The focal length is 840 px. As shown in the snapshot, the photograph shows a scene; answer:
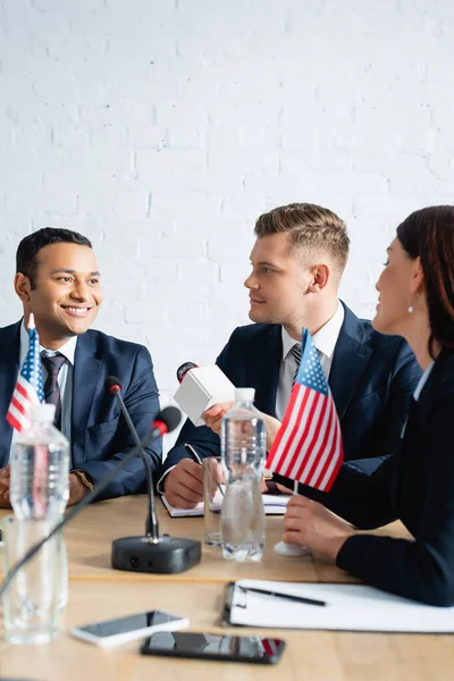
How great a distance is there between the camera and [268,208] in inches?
129

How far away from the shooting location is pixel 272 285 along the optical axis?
8.41ft

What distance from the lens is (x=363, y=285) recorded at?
3338 mm

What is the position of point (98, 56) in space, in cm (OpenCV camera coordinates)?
(-50, -110, 326)

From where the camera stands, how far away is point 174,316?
3.29 meters

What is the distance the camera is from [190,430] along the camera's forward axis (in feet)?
7.85

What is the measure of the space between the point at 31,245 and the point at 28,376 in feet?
3.60

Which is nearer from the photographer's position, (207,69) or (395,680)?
(395,680)

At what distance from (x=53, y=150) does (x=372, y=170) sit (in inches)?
49.2

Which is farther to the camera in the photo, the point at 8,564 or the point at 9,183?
the point at 9,183

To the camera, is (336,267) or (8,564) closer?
(8,564)

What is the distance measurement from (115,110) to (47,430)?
2.29 m

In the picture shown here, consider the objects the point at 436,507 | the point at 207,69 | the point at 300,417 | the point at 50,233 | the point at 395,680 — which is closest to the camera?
the point at 395,680

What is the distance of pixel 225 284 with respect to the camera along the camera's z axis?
3297 mm

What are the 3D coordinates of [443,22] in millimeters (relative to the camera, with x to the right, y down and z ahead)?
(851, -1253, 3318)

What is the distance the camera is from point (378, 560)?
4.21 feet

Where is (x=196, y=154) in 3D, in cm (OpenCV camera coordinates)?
(-12, -72, 328)

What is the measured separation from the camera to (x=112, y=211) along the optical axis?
3.27 metres

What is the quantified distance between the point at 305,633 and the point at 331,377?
130cm

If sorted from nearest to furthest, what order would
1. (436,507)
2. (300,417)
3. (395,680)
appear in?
(395,680) → (436,507) → (300,417)

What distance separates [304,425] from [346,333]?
83 cm

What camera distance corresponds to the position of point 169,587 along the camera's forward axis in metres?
1.30

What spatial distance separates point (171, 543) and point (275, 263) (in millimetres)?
1306
